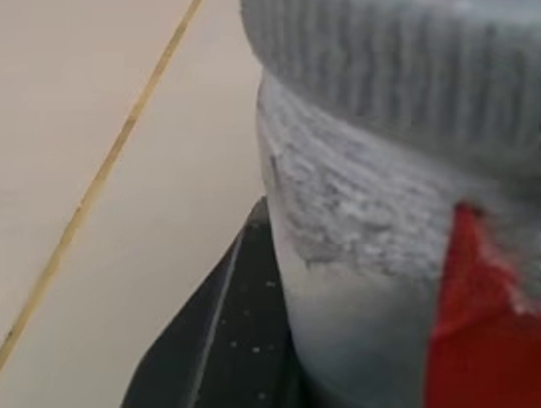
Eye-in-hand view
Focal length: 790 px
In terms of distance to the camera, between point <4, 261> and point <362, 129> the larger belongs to point <4, 261>.
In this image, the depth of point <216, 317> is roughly 7 cm.
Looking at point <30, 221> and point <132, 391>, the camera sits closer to point <132, 391>.
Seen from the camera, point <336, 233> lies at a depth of 6 cm.
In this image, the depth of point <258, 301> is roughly 7 cm.
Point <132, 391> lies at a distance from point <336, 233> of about 2 cm.
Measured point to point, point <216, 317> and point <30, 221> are 32 cm apart.
